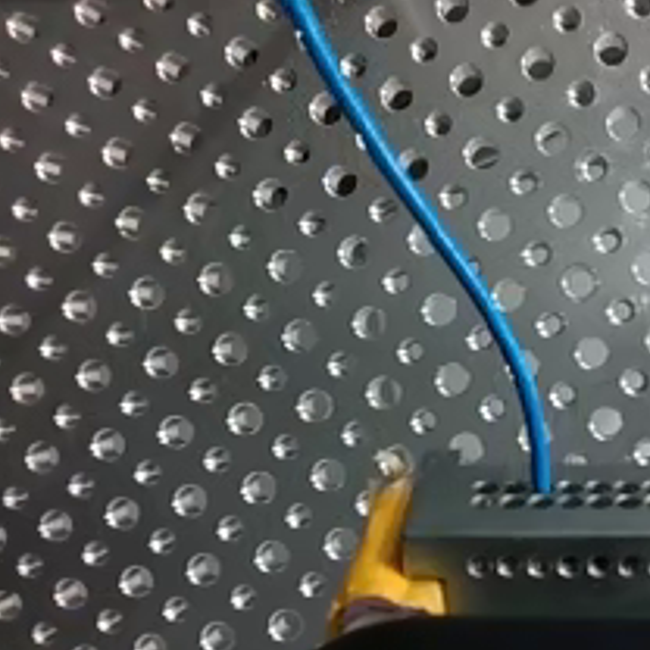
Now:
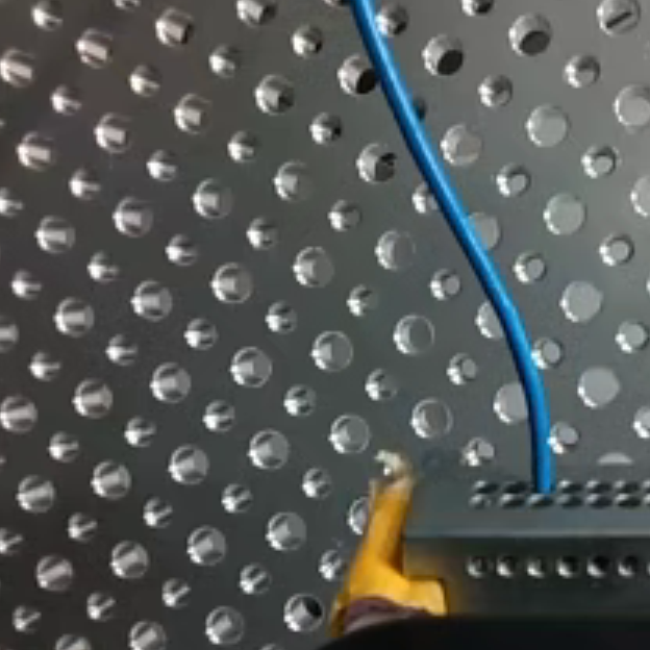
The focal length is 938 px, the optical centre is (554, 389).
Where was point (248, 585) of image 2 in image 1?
[238, 602]
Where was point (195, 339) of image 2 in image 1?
[194, 395]
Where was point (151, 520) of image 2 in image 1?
[156, 547]
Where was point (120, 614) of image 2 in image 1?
[126, 627]
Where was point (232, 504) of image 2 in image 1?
[226, 534]
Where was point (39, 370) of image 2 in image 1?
[57, 420]
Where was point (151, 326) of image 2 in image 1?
[157, 384]
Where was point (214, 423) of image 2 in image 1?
[210, 466]
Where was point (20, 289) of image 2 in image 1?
[42, 351]
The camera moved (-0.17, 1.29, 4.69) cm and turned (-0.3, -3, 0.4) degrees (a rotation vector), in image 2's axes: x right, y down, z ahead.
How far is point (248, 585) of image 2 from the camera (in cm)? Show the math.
In image 1: (238, 602)
Lens distortion: small
Without the rotation = (238, 602) rotated by (0.3, 3, -0.4) degrees = (294, 595)
Parallax in x = 294 - 248 = 46 px
Pixels from centre = 294 - 554 = -260 px
Depth = (focal length * move right - pixels from centre * move ahead) / parallax = (938 * (-0.17) - (-260) * 4.69) / 46 = (-159.46 - (-1219.4)) / 46 = 1059.94 / 46 = 23.0 cm
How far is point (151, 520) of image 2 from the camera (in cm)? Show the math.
In image 1: (156, 547)
Lens distortion: small
Without the rotation = (156, 547) rotated by (0.3, 3, -0.4) degrees = (214, 541)
Parallax in x = 214 - 151 = 63 px
Pixels from centre = 214 - 554 = -340 px
Depth = (focal length * move right - pixels from centre * move ahead) / parallax = (938 * (-0.17) - (-340) * 4.69) / 63 = (-159.46 - (-1594.6)) / 63 = 1435.14 / 63 = 22.8 cm
